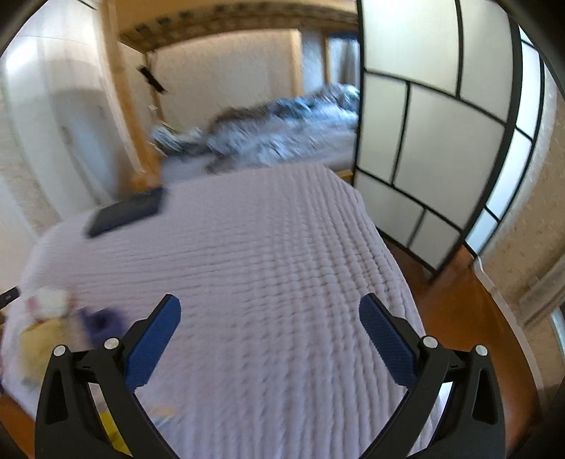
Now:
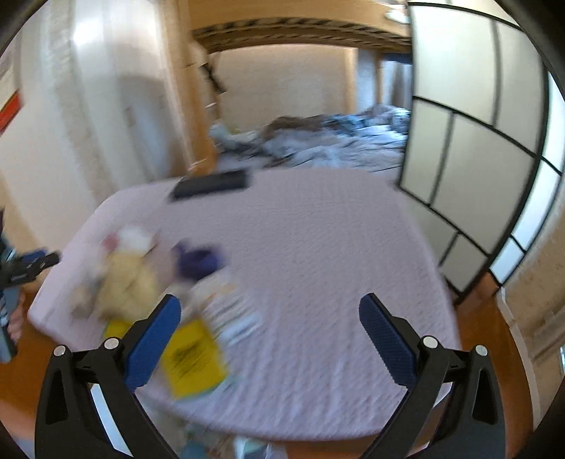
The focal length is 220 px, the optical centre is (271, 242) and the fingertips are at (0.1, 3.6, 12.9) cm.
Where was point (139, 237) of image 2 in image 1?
[53, 296]
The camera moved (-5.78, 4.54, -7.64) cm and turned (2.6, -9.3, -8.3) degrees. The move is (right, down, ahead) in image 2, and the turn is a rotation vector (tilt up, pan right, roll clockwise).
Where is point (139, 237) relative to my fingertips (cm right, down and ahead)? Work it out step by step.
Same point in image 1: (53, 296)
Lens distortion: too large to triangulate
Depth by eye ≈ 28.1 cm
Right of the camera ≈ -19.4 cm
Down from the camera ≈ -0.6 cm
Offset = (right, down, depth) - fingertips = (-19.4, -0.6, 28.1) - (0.1, 3.6, 12.9) = (-19.5, -4.2, 15.2) cm
Would closing now pinch that exact spot? no
